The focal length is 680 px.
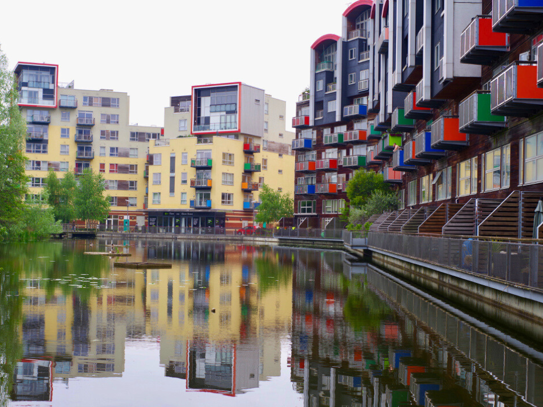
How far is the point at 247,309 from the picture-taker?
1818cm

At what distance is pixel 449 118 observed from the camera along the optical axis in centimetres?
3322

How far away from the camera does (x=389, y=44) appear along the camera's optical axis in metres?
47.7

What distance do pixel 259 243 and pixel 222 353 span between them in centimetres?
6481

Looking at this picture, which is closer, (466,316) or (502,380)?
(502,380)

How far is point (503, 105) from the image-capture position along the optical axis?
2299 centimetres

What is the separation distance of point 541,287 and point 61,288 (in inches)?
584

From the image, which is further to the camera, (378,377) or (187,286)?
(187,286)

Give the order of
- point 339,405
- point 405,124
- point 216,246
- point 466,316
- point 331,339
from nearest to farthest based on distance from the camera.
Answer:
point 339,405 < point 331,339 < point 466,316 < point 405,124 < point 216,246

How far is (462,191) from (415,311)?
672 inches

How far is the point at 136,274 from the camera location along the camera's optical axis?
28.6 m

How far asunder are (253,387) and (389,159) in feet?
174

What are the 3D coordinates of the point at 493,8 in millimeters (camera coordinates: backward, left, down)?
(-25032, -7995, -7058)

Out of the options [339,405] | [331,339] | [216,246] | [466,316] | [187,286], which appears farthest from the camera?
[216,246]

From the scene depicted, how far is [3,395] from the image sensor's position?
866cm

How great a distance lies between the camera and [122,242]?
75080 mm

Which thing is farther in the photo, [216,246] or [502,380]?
[216,246]

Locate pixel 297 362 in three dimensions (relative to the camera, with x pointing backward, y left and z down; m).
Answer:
(-11.41, -0.43, 2.66)

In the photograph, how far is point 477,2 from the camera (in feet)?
106

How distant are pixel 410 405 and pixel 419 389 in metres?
0.89

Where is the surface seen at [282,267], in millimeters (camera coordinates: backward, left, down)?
(-35678, -589, 3356)

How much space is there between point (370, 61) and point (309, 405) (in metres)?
58.6

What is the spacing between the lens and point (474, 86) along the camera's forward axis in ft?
110
